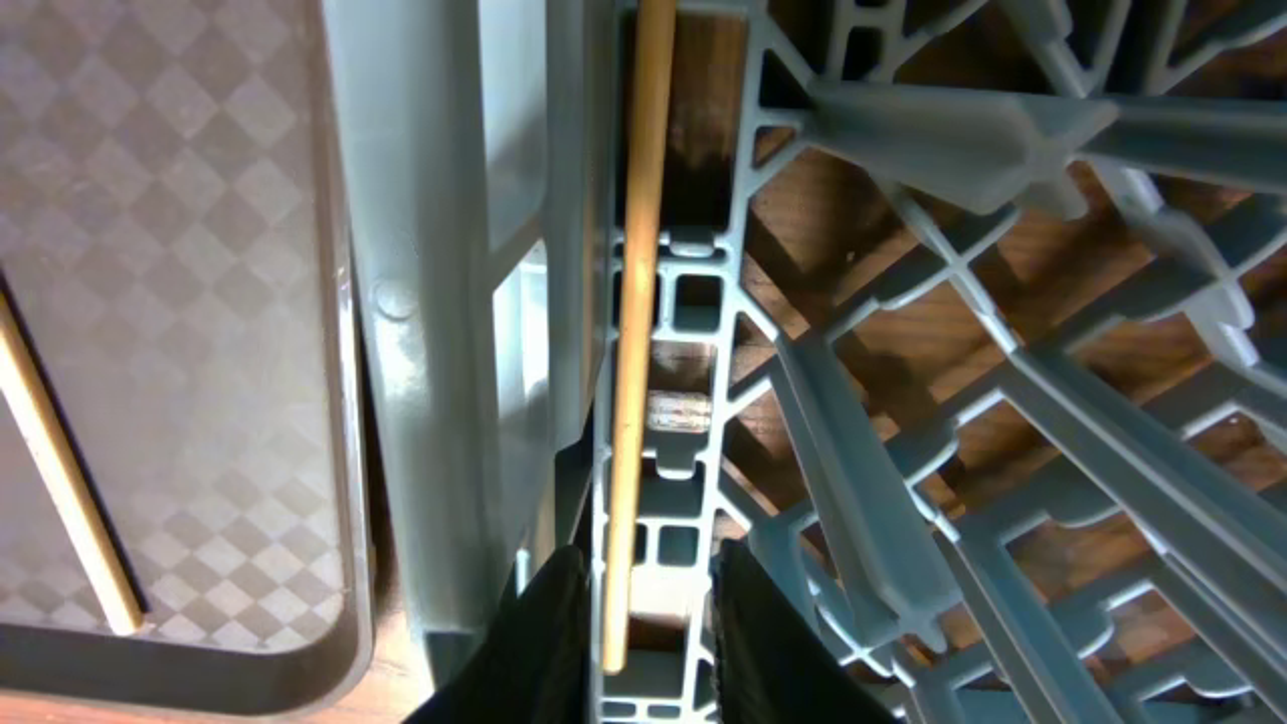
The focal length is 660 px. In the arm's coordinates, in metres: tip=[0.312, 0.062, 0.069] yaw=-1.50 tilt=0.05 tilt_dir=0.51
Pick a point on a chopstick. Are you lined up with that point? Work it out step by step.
Chopstick: pixel (640, 302)
Going straight down, the gripper lands at: (644, 409)
Offset right in the image: about -0.001 m
Offset up in the image: about 0.026 m
Image right, in the arm's axes = (cos(yaw), sin(yaw)) = (cos(-1.50), sin(-1.50)) = (0.071, -0.997)
Image up, in the arm's axes = (-sin(yaw), cos(yaw)) = (0.997, 0.071)
Move = offset right * image right + offset up * image up = -0.001 * (0.071, -0.997) + 0.026 * (0.997, 0.071) = (0.026, 0.003) m
Goal = tip + move = (0.312, 0.062) + (0.026, 0.003) = (0.338, 0.065) m
Distance to move = sqrt(0.026^2 + 0.003^2) = 0.026 m
Lined up (within 0.02 m)? 0.026 >= 0.02, so no
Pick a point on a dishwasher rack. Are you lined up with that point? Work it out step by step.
Dishwasher rack: pixel (433, 302)
Going straight down, the gripper lands at: (644, 409)
Offset right in the image: about -0.019 m
Offset up in the image: about 0.049 m
Image right, in the arm's axes = (cos(yaw), sin(yaw)) = (cos(-1.50), sin(-1.50)) = (0.071, -0.997)
Image up, in the arm's axes = (-sin(yaw), cos(yaw)) = (0.997, 0.071)
Move = offset right * image right + offset up * image up = -0.019 * (0.071, -0.997) + 0.049 * (0.997, 0.071) = (0.048, 0.022) m
Goal = tip + move = (0.312, 0.062) + (0.048, 0.022) = (0.360, 0.084) m
Distance to move = sqrt(0.048^2 + 0.022^2) = 0.053 m
Lined up (within 0.02 m)? 0.053 >= 0.02, so no
